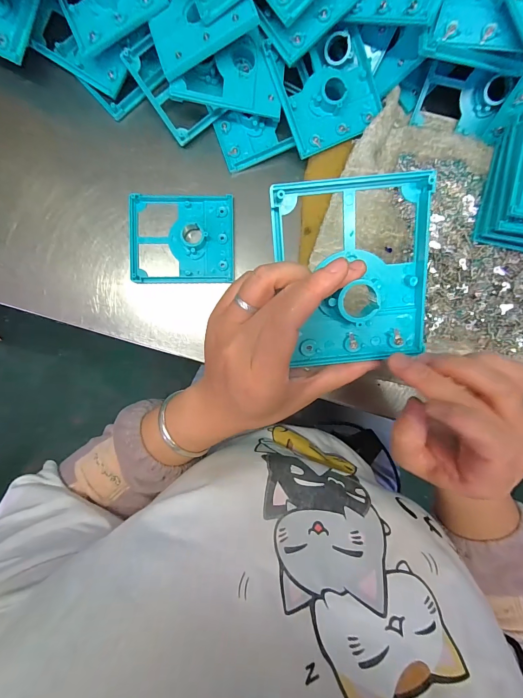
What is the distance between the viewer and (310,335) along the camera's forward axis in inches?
8.69

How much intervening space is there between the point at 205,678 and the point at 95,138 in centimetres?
46.9

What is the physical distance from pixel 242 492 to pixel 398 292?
17.4 cm

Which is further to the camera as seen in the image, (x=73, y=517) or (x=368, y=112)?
(x=368, y=112)

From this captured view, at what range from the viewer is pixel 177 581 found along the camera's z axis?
185mm

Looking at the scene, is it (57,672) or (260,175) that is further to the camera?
(260,175)

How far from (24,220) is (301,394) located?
37.0 cm

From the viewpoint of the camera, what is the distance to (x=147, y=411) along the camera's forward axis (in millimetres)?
288

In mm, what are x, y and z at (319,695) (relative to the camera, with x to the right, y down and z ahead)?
(29, 172, 163)

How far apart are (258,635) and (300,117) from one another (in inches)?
16.80

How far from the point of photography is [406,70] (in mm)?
332

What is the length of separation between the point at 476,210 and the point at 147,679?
1.491 ft

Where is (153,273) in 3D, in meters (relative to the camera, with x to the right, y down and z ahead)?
(-0.122, -0.085, 0.372)

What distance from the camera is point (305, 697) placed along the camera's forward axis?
6.33 inches

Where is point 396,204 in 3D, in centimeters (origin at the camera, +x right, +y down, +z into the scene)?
(14.6, -15.6, 35.6)

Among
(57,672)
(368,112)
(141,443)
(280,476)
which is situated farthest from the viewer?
(368,112)

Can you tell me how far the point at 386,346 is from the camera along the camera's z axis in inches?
8.82

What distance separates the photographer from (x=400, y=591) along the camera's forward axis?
0.21 m

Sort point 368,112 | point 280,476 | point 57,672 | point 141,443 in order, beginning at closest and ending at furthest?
point 57,672 < point 280,476 < point 141,443 < point 368,112

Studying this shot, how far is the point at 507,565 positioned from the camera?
0.858 feet

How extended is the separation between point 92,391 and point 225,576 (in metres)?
1.25

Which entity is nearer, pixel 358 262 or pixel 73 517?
pixel 358 262

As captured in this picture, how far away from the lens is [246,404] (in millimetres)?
195
